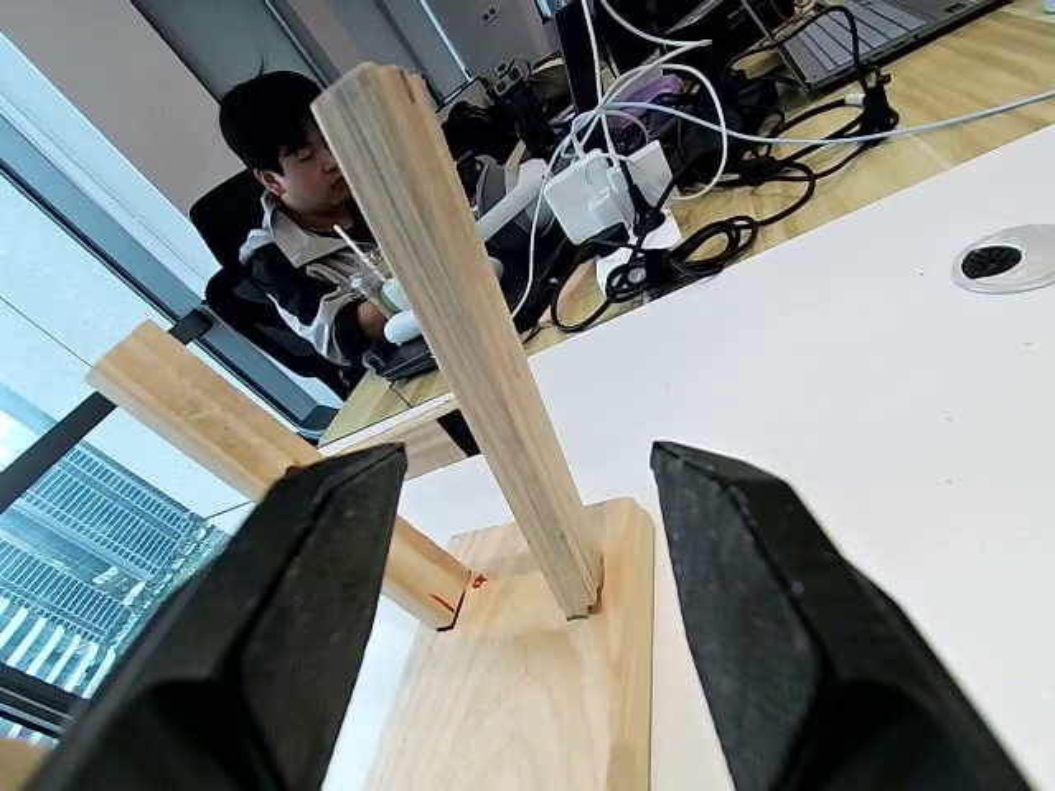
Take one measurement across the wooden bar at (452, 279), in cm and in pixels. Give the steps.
Actual size ≈ 21.1 cm
Endpoints: (354, 70), (598, 591)
Size in the image = √((598 − 354)² + (591 − 70)²) = 575 px
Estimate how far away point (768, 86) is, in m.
0.65
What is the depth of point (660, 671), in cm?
21.1
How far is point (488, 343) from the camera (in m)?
0.17
